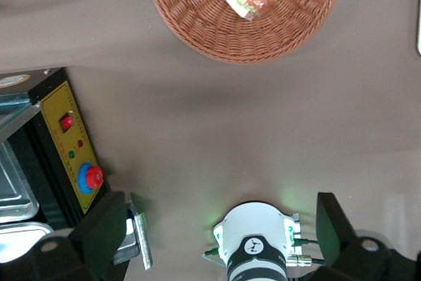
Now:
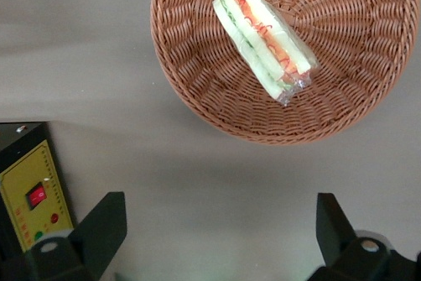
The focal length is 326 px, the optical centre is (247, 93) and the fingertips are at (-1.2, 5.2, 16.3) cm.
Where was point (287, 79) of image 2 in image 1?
[250, 2]
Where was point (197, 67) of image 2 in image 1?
[184, 9]
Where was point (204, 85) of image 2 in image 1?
[191, 22]
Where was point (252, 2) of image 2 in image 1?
out of view
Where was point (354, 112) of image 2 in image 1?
[304, 33]
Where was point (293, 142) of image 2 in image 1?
[261, 60]
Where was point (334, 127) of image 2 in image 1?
[291, 45]
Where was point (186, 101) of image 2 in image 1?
[178, 34]
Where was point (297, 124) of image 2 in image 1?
[264, 47]
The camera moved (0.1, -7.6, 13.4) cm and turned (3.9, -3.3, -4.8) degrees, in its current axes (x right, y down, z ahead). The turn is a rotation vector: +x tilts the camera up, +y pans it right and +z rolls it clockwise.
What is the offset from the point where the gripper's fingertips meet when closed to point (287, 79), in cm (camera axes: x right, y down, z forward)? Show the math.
Match in image 1: (250, 2)
Lens distortion: small
Without the rotation = (250, 2) rotated by (-3.9, 3.3, 4.8) degrees = (275, 27)
Parallax in y = 27 - 79 = -52 px
Pixels from centre = 27 - 93 = -66 px
Depth = (focal length * move down - pixels from centre * move ahead) / parallax = (326 * (-7.6) - (-66) * 13.4) / (-52) = (-2477.6 - (-884.4)) / (-52) = -1593.2 / (-52) = 30.6 cm
Right of the camera = (x - centre x) * depth / focal length = (287 - 247) * 30.6 / 326 = 3.8 cm
Down from the camera = (y - centre y) * depth / focal length = (79 - 93) * 30.6 / 326 = -1.3 cm
Offset = (right, down, depth) - fingertips = (3.8, -1.3, 30.6) - (-1.2, 5.2, 16.3) = (5.0, -6.5, 14.3) cm
Between the fingers? no
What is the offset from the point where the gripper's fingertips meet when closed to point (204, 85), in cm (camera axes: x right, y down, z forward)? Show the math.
Match in image 1: (191, 22)
Lens distortion: small
Without the rotation = (191, 22) rotated by (-3.9, 3.3, 4.8) degrees = (216, 42)
Parallax in y = 42 - 85 = -43 px
Pixels from centre = 42 - 93 = -51 px
Depth = (focal length * move down - pixels from centre * move ahead) / parallax = (326 * (-7.6) - (-51) * 13.4) / (-43) = (-2477.6 - (-683.4)) / (-43) = -1794.2 / (-43) = 41.7 cm
Right of the camera = (x - centre x) * depth / focal length = (204 - 247) * 41.7 / 326 = -5.5 cm
Down from the camera = (y - centre y) * depth / focal length = (85 - 93) * 41.7 / 326 = -1.0 cm
Offset = (right, down, depth) - fingertips = (-5.5, -1.0, 41.7) - (-1.2, 5.2, 16.3) = (-4.3, -6.2, 25.4) cm
Between the fingers? no
